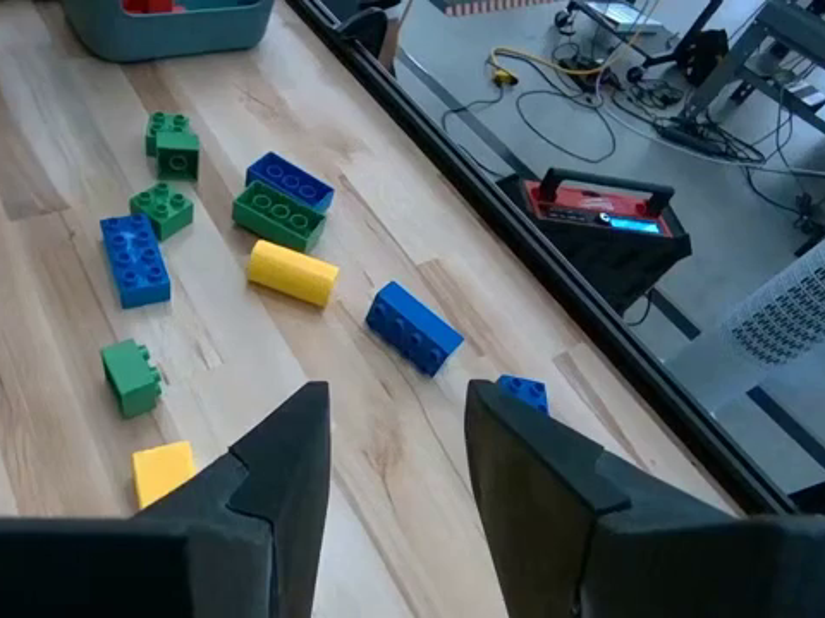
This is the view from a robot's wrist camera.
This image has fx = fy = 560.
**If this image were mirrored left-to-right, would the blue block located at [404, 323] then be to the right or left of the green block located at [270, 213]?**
left

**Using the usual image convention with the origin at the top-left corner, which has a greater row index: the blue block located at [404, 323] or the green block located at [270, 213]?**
the blue block

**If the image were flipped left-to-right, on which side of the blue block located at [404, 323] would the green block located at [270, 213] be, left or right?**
right

